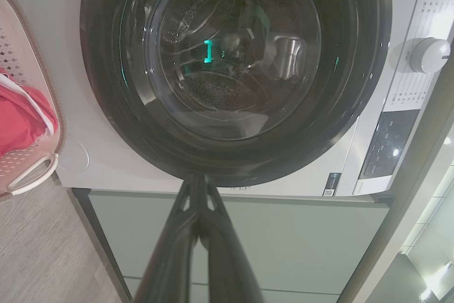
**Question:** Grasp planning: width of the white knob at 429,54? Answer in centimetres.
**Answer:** Approximately 6.2 cm

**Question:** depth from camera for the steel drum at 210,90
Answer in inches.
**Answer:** Approximately 18.5 in

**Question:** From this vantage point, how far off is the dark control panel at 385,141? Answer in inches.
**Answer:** Approximately 18.3 in

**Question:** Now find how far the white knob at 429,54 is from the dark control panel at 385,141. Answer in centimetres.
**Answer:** Approximately 17.0 cm

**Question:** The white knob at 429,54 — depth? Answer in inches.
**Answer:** Approximately 14.1 in

